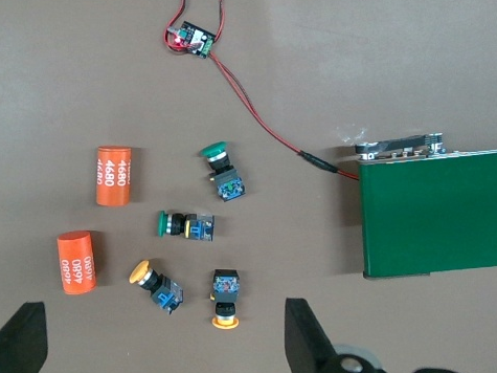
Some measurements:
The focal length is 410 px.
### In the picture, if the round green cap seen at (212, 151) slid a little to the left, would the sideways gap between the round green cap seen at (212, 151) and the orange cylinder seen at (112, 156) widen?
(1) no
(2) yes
(1)

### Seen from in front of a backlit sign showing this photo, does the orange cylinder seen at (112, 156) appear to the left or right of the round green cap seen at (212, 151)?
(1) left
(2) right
(1)

